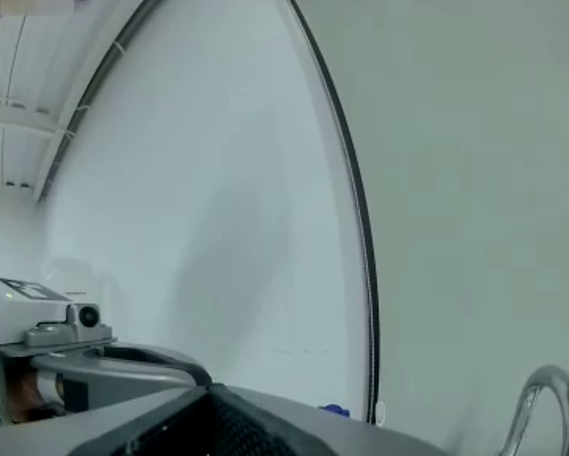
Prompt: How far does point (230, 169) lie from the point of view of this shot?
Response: 56.9 centimeters

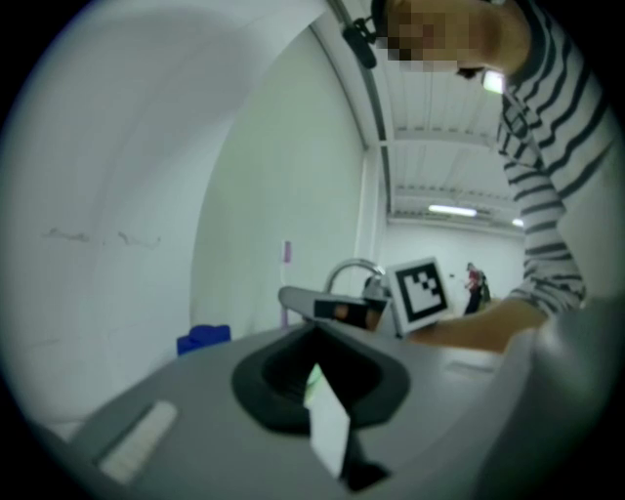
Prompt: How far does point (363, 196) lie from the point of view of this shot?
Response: 164.6 centimeters

